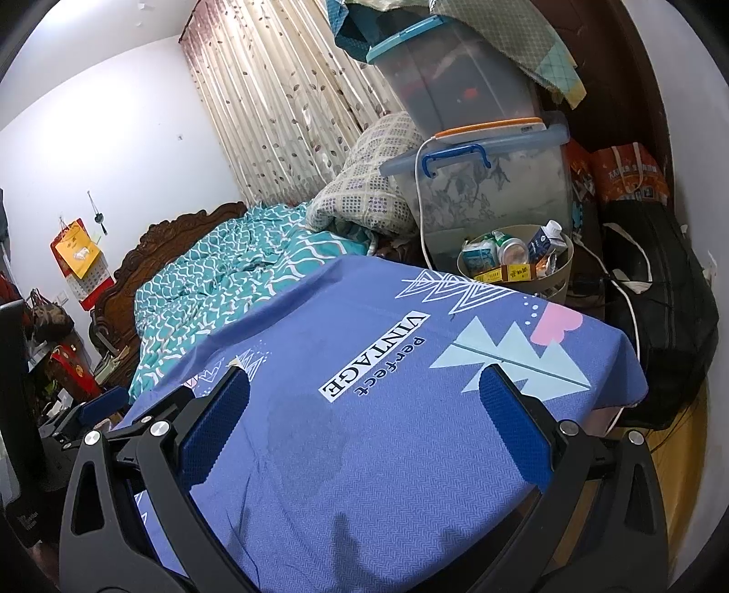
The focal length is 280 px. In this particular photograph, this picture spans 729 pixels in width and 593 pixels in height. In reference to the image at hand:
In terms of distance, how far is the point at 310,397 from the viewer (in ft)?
1.075

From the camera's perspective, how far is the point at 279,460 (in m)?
0.254

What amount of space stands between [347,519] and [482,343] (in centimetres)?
22.0

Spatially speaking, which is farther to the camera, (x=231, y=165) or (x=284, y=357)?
(x=231, y=165)

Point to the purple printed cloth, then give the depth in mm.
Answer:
[387,411], 264 mm

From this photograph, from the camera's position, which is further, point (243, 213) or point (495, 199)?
point (243, 213)

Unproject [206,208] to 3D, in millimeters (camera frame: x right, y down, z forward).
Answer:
(-1399, -755, 2137)

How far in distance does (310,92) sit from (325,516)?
179.7 centimetres

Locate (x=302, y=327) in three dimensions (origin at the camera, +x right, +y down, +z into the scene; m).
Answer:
(-0.115, 0.064, 0.519)

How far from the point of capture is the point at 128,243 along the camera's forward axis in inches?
65.14

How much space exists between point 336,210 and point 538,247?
0.567 metres

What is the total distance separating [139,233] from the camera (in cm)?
171.7

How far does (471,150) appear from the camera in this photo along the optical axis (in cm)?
46.8

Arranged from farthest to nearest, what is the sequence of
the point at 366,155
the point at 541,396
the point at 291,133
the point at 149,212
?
the point at 149,212 → the point at 291,133 → the point at 366,155 → the point at 541,396

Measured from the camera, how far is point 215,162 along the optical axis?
2.132 m

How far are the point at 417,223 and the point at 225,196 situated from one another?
7.194ft

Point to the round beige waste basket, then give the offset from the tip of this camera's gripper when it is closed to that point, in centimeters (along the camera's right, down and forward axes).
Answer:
(548, 284), offset (27.5, -5.0, 22.6)

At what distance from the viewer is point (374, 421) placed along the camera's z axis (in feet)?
0.850

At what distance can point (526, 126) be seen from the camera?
40.9cm
